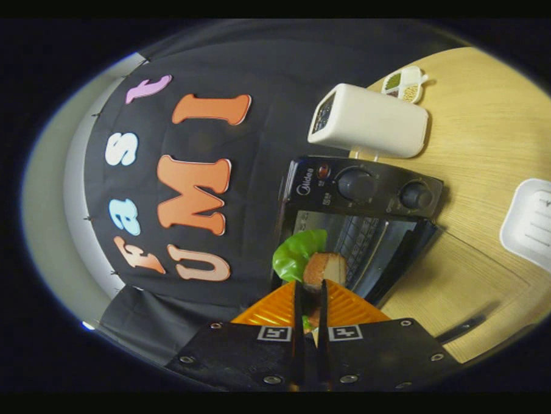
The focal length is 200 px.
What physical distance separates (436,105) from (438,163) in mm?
107

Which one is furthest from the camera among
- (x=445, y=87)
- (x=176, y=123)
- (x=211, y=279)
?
(x=211, y=279)

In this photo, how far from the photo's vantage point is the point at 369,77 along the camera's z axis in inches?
19.88

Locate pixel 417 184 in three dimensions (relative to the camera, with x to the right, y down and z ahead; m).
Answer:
(0.152, -0.030, 0.176)

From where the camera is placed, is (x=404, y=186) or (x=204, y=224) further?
(x=204, y=224)

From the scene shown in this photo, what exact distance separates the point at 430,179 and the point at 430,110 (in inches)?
5.55

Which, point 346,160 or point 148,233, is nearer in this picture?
point 346,160

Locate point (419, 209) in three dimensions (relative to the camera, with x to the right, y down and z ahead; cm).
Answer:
(15.9, 0.2, 18.1)

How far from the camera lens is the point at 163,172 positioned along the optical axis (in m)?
0.711

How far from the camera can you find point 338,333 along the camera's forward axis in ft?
0.208

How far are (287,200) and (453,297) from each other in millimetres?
226

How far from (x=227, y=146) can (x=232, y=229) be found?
1.234ft

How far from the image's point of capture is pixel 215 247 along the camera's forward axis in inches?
33.30

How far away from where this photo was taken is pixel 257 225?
2.615 feet

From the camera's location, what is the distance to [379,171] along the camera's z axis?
17.8 cm

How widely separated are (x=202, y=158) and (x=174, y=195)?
8.41 inches

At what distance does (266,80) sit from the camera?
1.914ft

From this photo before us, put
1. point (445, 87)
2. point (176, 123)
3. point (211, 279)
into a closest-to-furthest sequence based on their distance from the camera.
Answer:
point (445, 87), point (176, 123), point (211, 279)

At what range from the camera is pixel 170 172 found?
2.333ft

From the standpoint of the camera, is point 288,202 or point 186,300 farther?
point 186,300

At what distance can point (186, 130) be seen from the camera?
25.97 inches

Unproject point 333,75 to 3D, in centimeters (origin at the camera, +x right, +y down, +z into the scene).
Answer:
(18.0, -54.8, 54.7)

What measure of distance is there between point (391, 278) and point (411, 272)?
3.4 cm
